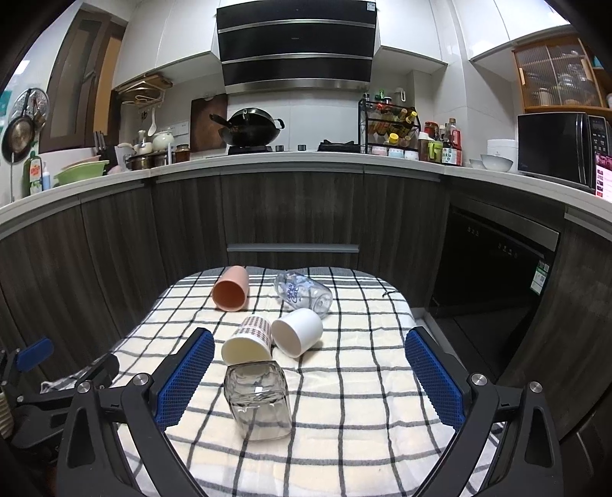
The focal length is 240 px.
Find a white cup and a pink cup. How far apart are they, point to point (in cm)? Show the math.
White cup: pixel (298, 331), depth ≈ 33.9 cm
Pink cup: pixel (231, 288), depth ≈ 49.9 cm
Offset in the image plane ≈ 16.2 cm
Depth offset = 49.9 - 33.9 = 16.0 cm
Total distance = sqrt(offset in the image plane^2 + depth offset^2) = sqrt(16.2^2 + 16.0^2) = 22.8 cm
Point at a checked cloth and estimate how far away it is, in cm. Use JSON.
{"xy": [356, 386], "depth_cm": 30.3}
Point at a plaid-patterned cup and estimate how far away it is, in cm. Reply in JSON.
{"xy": [249, 341], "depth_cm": 30.1}
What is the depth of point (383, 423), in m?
0.24
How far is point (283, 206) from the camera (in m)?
0.96
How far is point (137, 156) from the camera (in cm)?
113.8
